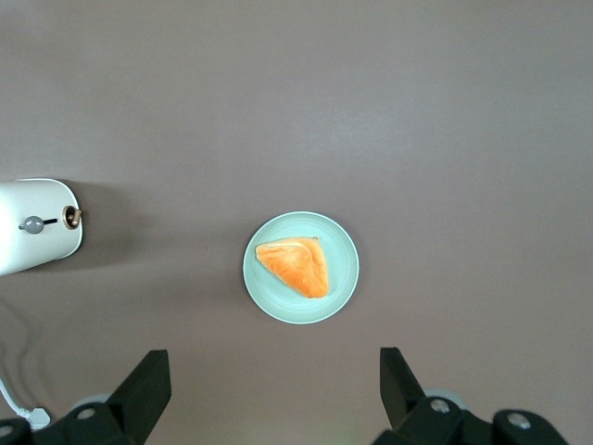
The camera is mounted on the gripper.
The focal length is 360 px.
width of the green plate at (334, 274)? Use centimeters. 19.9 cm
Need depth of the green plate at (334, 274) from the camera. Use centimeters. 62.9 cm
